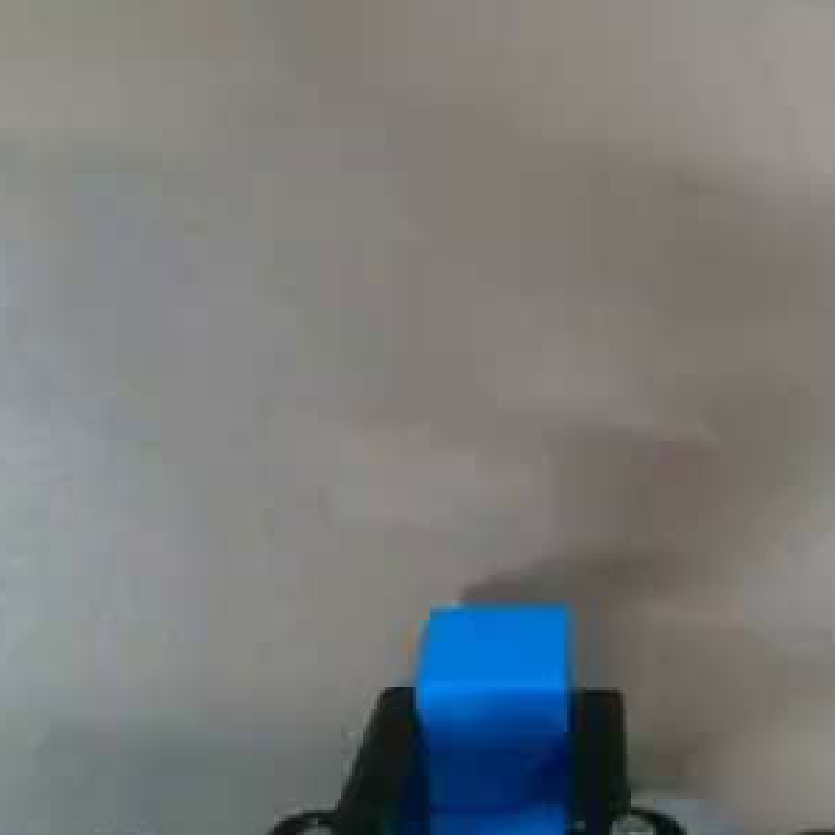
How wide must the gripper open to fit around the blue magnetic cube at 492,680? I need it in cm. Just the number.
1.9
Could you estimate how far the blue magnetic cube at 492,680 is from the camera? I need it in cm. Just the number.
13.5
